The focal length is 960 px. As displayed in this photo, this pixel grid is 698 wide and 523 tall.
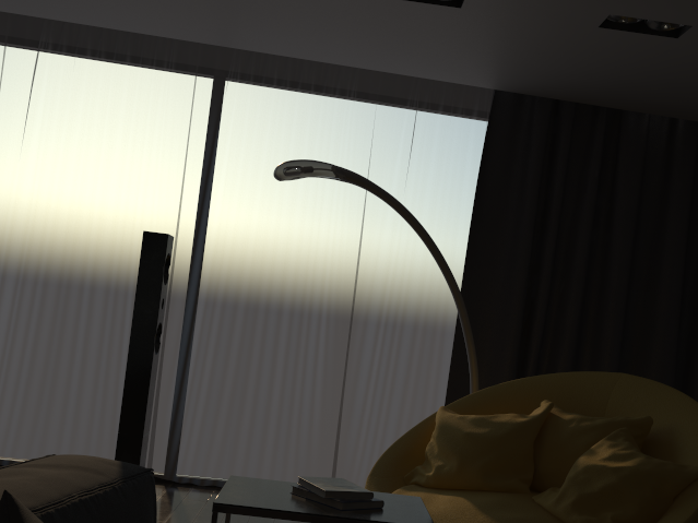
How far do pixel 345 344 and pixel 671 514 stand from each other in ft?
9.13

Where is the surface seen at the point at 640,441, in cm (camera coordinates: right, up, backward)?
(121, -74, -391)

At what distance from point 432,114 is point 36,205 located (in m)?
2.42

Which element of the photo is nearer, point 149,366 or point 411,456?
point 149,366

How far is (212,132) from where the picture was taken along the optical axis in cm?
583

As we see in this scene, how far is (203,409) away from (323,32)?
7.69 ft

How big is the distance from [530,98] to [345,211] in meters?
1.28

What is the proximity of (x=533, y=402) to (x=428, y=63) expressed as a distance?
1.91m

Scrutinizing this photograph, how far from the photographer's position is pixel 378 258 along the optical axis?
5.92m

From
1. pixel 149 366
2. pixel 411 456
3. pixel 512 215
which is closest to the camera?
pixel 149 366

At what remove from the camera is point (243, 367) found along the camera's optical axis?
227 inches

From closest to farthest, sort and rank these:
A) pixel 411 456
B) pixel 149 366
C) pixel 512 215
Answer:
1. pixel 149 366
2. pixel 411 456
3. pixel 512 215

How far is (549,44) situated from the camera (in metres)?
4.56

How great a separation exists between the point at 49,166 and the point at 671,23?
3536mm

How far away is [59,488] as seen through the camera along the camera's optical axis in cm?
200

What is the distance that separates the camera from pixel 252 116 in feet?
19.3

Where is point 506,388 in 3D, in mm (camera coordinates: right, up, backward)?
(747, -603, -4524)

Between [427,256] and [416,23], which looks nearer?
[416,23]

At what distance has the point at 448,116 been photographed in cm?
595

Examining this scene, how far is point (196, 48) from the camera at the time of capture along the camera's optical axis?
19.1 feet

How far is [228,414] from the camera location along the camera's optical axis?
18.9 ft

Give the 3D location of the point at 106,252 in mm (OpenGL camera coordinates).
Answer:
(-1425, 49, -5712)

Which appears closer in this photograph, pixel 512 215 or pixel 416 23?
pixel 416 23
